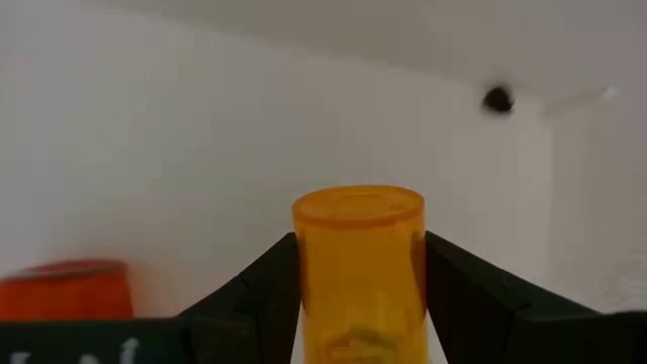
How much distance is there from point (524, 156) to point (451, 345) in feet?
0.441

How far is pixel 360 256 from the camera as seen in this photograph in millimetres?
84

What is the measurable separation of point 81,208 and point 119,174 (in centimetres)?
2.0

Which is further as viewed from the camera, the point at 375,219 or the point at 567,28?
the point at 567,28

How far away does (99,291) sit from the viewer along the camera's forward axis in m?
0.120

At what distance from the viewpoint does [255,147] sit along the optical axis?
14.9 centimetres

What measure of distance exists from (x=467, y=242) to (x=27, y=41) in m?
0.213

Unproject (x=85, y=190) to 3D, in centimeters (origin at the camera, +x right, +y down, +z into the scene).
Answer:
(-9.9, 0.2, 13.4)

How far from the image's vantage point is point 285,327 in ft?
0.261

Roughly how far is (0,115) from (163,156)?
0.204 ft

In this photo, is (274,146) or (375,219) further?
(274,146)

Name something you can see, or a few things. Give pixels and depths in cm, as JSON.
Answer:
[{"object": "red bottle", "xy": [66, 288], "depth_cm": 11.5}, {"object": "orange bottle", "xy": [360, 264], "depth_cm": 8.4}]

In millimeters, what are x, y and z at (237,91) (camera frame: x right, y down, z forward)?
(-40, -42, 147)

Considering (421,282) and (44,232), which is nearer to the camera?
(421,282)

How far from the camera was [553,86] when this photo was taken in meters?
0.182

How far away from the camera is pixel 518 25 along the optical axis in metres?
0.178

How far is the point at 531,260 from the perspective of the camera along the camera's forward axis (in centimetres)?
17.3

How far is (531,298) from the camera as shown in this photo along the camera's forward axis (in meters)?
0.062
